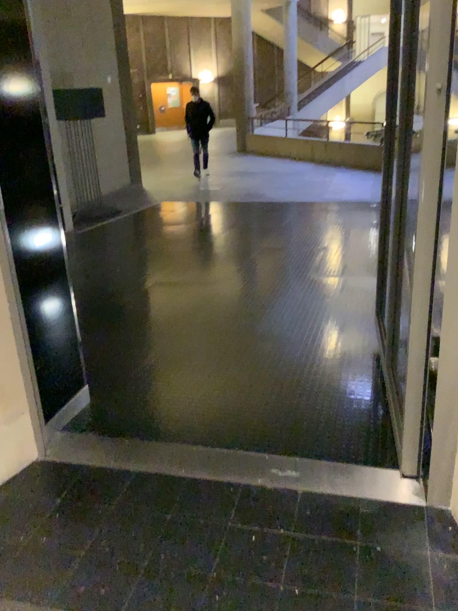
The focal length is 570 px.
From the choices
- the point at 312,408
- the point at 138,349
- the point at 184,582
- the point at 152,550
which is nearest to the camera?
the point at 184,582

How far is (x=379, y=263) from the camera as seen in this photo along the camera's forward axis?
244cm

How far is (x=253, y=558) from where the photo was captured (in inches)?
65.2

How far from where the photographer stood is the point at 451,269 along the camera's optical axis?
5.04 ft

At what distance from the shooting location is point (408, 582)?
5.10ft

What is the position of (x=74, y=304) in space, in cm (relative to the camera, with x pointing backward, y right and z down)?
(-249, -68, -1)

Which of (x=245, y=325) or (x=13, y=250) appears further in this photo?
(x=245, y=325)

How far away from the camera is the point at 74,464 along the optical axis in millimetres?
2117

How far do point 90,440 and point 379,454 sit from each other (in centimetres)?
111

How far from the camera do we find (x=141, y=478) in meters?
2.03

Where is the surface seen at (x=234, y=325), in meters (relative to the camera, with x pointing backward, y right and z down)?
(-3.33, 0.04, 0.12)

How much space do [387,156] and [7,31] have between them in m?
1.46

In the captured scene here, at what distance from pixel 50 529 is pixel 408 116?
1938 mm

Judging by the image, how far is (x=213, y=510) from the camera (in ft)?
6.09

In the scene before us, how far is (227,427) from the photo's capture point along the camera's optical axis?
7.68ft

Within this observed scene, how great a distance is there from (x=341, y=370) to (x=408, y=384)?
0.94m

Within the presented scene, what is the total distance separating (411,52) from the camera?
6.87ft

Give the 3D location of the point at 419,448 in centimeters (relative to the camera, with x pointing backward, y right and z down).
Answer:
(-189, 63, 48)

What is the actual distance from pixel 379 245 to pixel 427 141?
93 cm

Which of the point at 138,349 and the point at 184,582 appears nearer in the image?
the point at 184,582

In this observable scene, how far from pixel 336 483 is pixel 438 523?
13.7 inches

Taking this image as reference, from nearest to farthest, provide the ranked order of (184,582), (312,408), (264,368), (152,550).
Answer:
(184,582) → (152,550) → (312,408) → (264,368)
